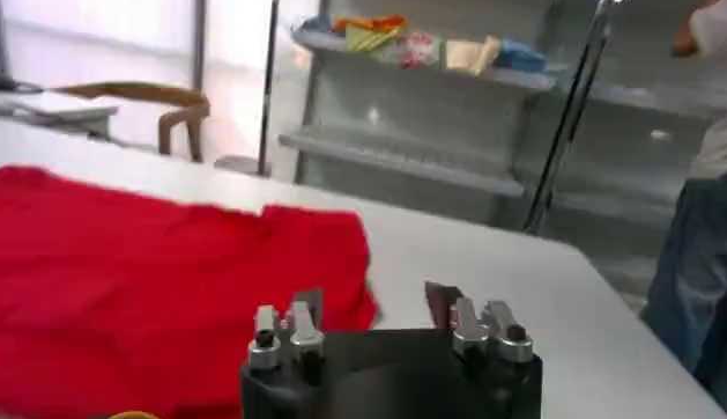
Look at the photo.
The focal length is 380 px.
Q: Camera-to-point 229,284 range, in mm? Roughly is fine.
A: ~387 millimetres
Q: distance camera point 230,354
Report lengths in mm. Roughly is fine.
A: ~297 millimetres
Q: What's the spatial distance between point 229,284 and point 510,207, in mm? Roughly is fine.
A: ~1360 millimetres
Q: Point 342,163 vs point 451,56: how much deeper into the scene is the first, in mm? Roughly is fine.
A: ~529 millimetres
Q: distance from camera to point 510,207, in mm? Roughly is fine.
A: ~1533 millimetres
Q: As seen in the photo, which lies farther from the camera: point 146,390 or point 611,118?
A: Point 611,118
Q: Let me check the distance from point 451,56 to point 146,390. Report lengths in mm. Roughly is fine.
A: ~1240 millimetres
